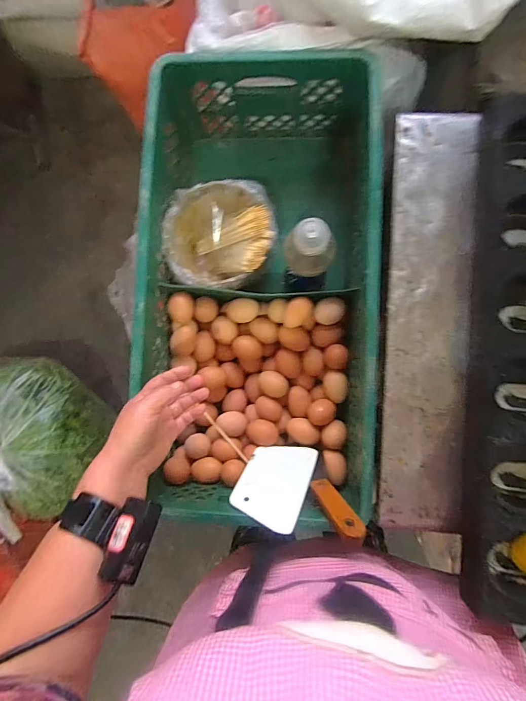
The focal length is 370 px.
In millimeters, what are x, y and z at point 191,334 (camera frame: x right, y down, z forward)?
(-114, -26, 591)

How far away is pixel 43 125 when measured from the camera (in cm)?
140.2

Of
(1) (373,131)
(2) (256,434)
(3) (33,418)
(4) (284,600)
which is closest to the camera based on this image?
(4) (284,600)

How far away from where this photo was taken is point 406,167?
48.4cm

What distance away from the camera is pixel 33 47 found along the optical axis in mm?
1297

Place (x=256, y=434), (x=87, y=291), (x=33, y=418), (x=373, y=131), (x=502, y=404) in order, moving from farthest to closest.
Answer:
1. (x=87, y=291)
2. (x=33, y=418)
3. (x=256, y=434)
4. (x=373, y=131)
5. (x=502, y=404)

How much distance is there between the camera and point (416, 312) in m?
0.470

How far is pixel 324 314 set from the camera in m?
0.579

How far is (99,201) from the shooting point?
1351mm

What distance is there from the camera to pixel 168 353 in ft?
1.962

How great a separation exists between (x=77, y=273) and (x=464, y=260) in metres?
1.303

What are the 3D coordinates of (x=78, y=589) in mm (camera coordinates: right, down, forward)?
(-159, 207, 320)

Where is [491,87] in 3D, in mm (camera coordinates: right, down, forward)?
(310, -358, 502)

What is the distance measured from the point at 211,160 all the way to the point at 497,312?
0.561m

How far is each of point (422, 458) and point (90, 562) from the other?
381mm

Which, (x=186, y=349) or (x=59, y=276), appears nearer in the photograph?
(x=186, y=349)

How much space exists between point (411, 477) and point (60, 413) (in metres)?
0.934

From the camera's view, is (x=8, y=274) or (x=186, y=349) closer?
(x=186, y=349)

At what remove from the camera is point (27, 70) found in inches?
53.88

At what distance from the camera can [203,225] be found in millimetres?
620

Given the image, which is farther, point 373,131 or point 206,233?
point 206,233

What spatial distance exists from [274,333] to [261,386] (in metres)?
0.091

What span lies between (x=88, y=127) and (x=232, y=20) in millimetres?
1003
